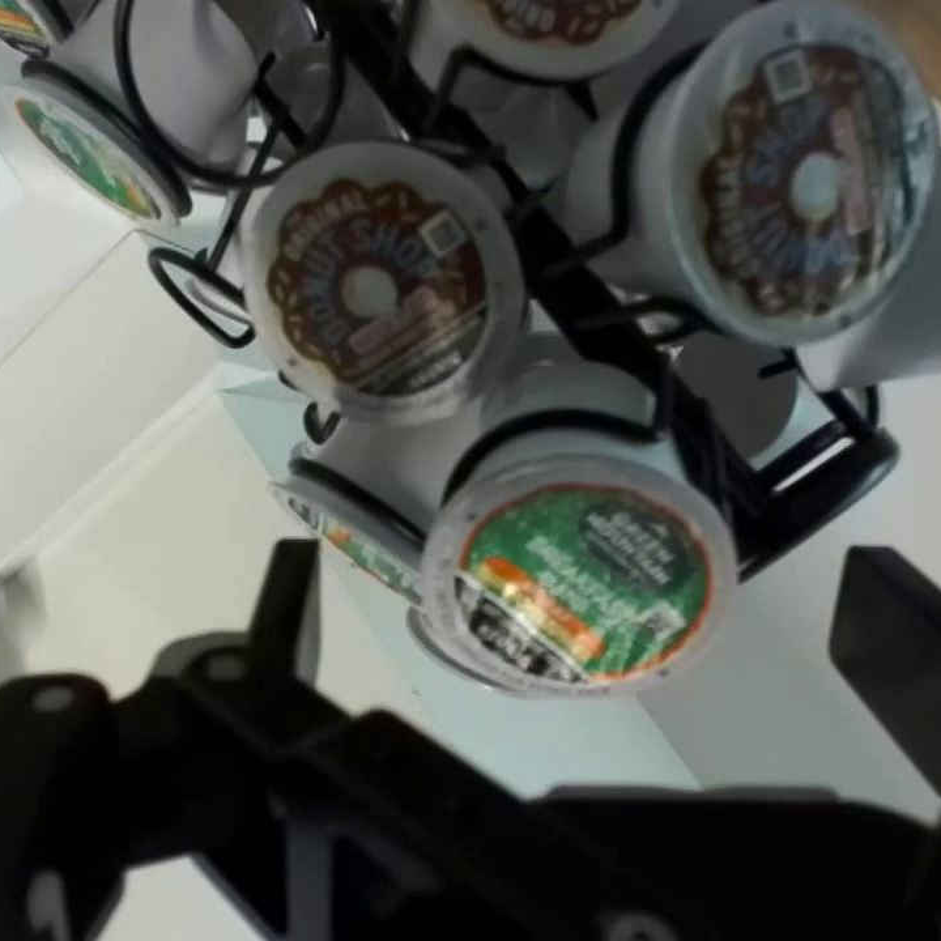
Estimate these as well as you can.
The true width of the green-lidded coffee pod is 5 centimeters.
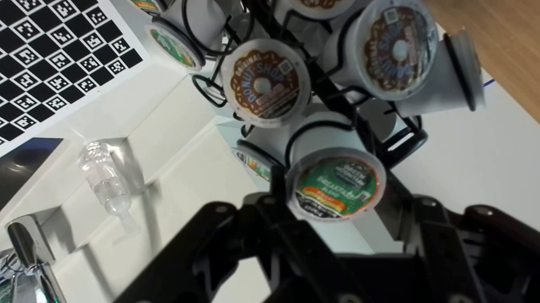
The true width of the green-lidded pod is 4 centimeters.
